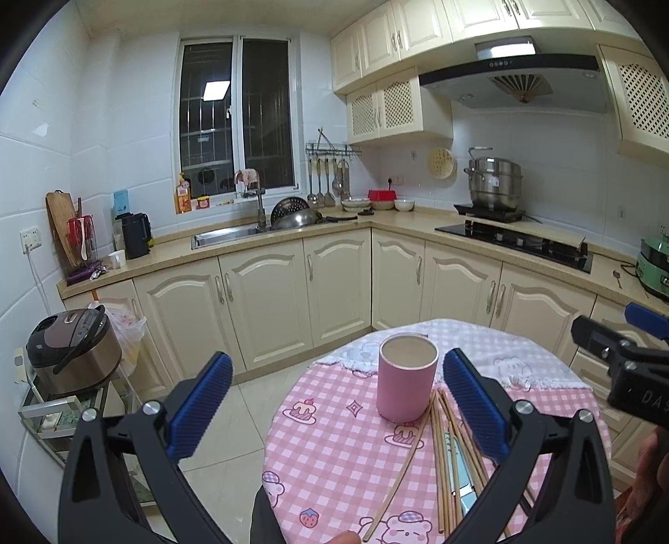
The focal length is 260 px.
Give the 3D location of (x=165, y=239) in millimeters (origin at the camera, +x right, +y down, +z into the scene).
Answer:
(-1079, -256, 1348)

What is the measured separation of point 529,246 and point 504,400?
1089mm

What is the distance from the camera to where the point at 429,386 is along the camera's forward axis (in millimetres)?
310

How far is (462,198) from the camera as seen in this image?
58.12 inches

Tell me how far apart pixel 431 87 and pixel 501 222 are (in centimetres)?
74.6

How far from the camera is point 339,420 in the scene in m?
0.338

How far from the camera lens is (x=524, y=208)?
1122mm

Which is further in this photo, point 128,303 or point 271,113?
point 271,113

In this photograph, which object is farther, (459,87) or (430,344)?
(459,87)

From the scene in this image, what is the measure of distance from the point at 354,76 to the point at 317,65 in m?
0.376

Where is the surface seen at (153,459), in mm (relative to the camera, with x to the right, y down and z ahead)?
(-49, 48, 42)

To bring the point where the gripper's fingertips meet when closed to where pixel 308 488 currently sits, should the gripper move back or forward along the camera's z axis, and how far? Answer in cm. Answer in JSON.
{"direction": "forward", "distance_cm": 10.2}

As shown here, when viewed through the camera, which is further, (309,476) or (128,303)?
(128,303)

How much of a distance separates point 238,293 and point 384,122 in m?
1.377

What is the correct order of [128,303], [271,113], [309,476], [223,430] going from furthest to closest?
[271,113] > [223,430] > [128,303] > [309,476]

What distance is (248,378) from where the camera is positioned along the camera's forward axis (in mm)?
1329

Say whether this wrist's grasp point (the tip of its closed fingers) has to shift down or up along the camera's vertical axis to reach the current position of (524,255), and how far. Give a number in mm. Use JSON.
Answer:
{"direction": "up", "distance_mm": 127}

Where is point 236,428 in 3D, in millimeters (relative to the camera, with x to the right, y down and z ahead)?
(-485, 711, 1019)

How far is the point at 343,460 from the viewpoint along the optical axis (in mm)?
273

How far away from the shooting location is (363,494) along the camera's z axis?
223 mm

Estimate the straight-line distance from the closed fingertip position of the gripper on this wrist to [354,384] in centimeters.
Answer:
31.6

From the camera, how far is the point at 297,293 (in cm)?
133.9

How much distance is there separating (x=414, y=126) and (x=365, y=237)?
2.404 feet

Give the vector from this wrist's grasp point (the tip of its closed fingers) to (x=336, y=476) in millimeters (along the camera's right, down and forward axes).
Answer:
(0, 208, 119)

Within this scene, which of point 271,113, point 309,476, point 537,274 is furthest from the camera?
point 271,113

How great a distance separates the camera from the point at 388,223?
1.359m

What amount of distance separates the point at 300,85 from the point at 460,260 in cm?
164.0
